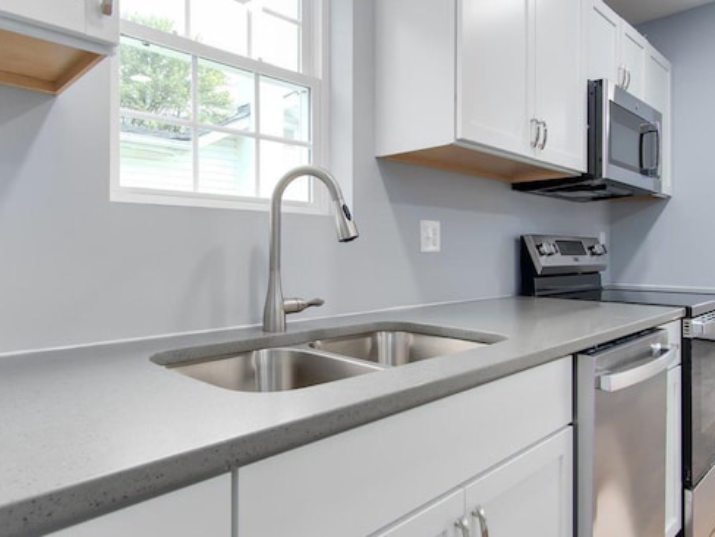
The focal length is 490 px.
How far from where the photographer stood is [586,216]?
305 cm

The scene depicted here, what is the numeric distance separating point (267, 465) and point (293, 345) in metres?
0.65

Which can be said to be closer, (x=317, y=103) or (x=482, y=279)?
(x=317, y=103)

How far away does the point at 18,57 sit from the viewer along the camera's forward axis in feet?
2.71

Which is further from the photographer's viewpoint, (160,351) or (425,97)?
(425,97)

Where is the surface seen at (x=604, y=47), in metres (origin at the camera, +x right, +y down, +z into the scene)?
(1.12, -1.00, 2.26)

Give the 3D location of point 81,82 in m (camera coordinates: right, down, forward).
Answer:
(-0.61, -0.41, 1.03)

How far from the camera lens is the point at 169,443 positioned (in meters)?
0.53

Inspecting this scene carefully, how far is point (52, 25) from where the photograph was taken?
2.30 ft

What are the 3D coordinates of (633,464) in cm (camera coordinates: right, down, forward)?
(79, 56, 144)

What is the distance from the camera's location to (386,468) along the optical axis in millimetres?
763

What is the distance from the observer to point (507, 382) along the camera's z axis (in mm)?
1024

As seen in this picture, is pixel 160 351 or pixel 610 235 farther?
pixel 610 235

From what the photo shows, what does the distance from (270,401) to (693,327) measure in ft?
6.07

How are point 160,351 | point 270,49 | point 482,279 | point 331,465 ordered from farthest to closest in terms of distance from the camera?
point 482,279 > point 270,49 > point 160,351 > point 331,465

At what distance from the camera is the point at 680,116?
300 centimetres

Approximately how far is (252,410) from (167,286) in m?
0.63

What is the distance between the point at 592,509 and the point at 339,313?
854 mm

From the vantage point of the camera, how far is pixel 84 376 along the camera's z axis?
2.64 ft

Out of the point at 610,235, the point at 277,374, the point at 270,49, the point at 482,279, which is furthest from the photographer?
the point at 610,235

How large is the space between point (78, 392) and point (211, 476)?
31 centimetres

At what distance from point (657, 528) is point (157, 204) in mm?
1817

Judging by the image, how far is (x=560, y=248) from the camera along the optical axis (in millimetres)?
2505
